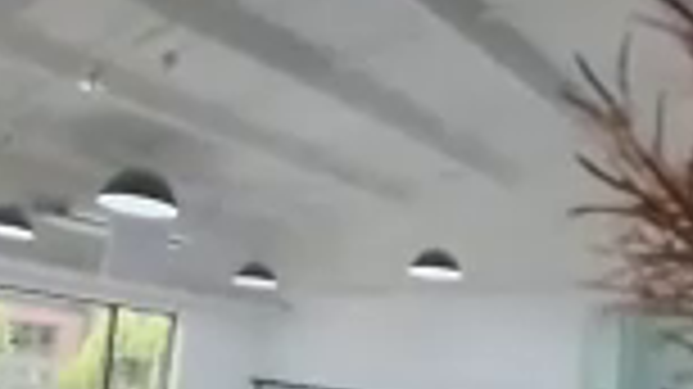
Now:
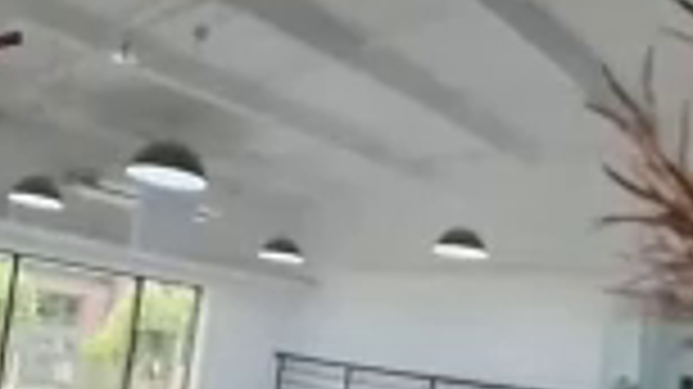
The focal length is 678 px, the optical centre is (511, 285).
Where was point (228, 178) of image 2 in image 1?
[200, 205]
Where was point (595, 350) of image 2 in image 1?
[573, 368]
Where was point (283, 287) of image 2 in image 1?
[258, 312]
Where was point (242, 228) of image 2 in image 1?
[215, 254]
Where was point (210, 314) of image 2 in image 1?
[185, 341]
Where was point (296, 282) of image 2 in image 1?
[271, 307]
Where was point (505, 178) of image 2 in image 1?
[478, 198]
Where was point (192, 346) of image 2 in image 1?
[168, 373]
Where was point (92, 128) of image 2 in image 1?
[63, 157]
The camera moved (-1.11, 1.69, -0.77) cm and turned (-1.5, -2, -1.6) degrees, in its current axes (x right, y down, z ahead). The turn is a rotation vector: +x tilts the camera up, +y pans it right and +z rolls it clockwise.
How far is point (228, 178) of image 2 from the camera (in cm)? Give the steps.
Match in image 1: (200, 205)
Lens distortion: too large to triangulate
Depth ~ 590.4 cm
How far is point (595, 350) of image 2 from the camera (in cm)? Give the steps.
Match in image 1: (573, 368)
Lens distortion: small
Without the rotation = (573, 368) rotated by (1.5, 2, 1.6) degrees = (595, 352)
Shift in y = 352 - 350 = 2 px, too small to triangulate
Depth ~ 556.5 cm
